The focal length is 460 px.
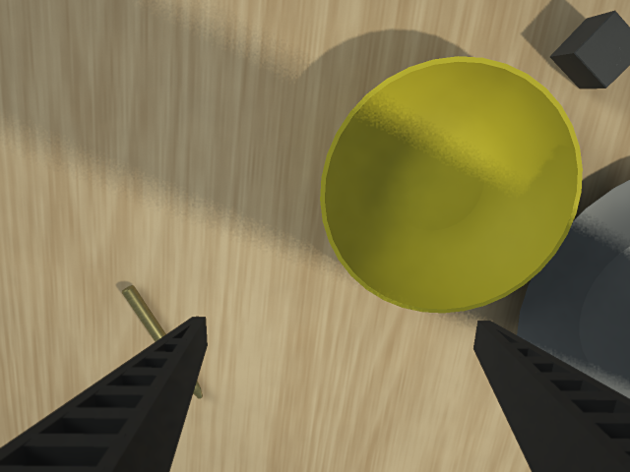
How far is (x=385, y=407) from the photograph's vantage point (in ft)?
1.296

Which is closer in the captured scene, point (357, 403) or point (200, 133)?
point (200, 133)

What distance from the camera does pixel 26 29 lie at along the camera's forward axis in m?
0.305

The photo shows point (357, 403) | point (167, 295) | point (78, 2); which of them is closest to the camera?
point (78, 2)

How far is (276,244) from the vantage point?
351 millimetres

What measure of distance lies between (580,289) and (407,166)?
16.9cm

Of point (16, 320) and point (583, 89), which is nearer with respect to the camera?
point (583, 89)

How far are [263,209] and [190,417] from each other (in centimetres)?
20.0

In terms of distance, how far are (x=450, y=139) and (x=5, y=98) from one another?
31.4 cm

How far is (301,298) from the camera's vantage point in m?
0.364

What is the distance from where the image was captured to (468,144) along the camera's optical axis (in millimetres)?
323

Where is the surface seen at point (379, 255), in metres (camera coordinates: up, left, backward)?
(-0.014, -0.047, -0.334)

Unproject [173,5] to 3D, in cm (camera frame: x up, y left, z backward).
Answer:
(15.2, 9.3, -30.1)

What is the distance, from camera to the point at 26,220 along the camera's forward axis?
34.6cm

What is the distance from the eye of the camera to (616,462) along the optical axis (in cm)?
6.6

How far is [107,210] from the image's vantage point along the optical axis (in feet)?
1.125

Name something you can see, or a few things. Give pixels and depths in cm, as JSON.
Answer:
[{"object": "bowl", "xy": [451, 184], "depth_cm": 33.2}, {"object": "cube", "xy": [596, 51], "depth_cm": 27.9}]

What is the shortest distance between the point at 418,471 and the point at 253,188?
298 millimetres
